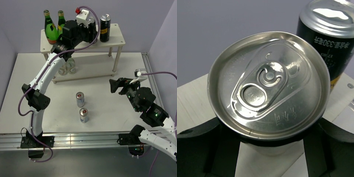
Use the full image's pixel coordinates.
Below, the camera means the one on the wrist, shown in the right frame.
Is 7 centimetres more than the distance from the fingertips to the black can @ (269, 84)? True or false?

true

